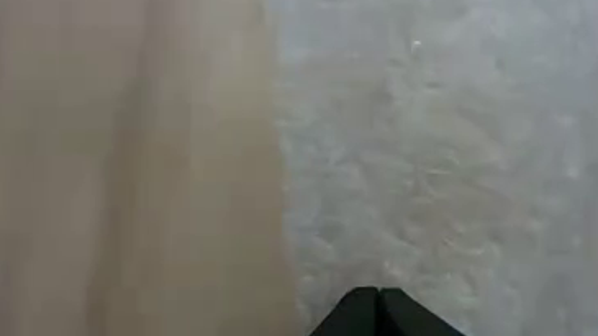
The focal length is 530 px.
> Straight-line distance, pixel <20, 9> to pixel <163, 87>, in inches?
About 1.3 inches.
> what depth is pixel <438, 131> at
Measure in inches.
That's 4.8 inches.
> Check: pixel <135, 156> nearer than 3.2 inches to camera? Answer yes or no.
no
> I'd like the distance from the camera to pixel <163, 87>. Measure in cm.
Close to 11.9 centimeters.
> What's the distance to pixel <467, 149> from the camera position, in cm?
Somewhere near 12.1 centimeters.
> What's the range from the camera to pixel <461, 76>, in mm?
About 123 millimeters from the camera.
